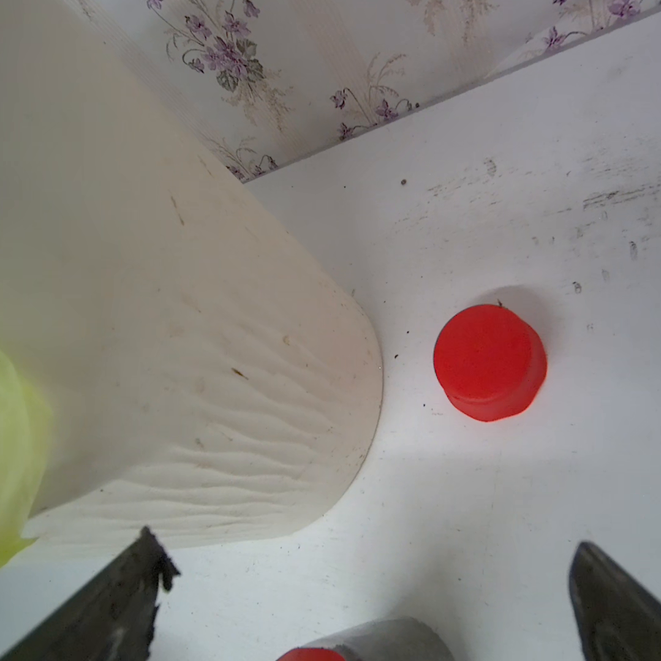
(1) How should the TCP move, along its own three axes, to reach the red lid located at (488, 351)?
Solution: 8.0 cm to the right; 4.2 cm down; 16.9 cm forward
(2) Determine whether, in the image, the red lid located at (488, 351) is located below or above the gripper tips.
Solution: above
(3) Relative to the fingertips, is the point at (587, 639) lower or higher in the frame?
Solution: lower
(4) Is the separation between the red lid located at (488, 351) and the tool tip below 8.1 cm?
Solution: no
